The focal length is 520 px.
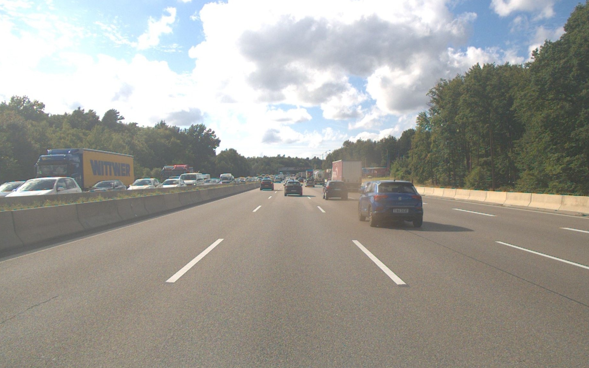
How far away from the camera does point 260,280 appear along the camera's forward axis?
8081 mm

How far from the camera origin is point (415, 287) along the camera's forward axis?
7513mm

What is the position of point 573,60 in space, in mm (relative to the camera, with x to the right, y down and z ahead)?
(29266, -12359, 53999)

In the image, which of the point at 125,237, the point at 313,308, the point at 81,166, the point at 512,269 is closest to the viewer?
the point at 313,308

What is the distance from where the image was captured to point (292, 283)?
25.7 ft

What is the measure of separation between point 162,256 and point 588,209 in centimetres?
2174

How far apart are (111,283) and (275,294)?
8.28ft

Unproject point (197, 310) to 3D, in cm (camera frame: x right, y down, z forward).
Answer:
(-114, 141, 613)

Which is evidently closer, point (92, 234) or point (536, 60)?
point (92, 234)

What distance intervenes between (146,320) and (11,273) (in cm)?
433

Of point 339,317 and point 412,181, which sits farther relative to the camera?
point 412,181

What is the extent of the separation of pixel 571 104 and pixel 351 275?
59.1 m

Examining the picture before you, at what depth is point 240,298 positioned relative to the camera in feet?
22.3

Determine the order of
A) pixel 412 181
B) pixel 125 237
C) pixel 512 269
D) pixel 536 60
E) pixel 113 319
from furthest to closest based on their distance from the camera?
pixel 536 60, pixel 412 181, pixel 125 237, pixel 512 269, pixel 113 319

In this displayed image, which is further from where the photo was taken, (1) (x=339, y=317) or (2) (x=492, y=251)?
(2) (x=492, y=251)

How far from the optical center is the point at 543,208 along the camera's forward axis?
27.7 meters

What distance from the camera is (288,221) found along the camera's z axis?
64.7 feet

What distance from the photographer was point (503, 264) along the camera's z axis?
31.3 ft

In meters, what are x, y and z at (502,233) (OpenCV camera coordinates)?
(6.14, 1.39, 15.29)

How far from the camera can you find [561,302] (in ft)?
21.5

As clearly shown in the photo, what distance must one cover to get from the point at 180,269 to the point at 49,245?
196 inches

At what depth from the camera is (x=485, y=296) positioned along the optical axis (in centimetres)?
691

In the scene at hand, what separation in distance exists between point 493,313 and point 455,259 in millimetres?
4126
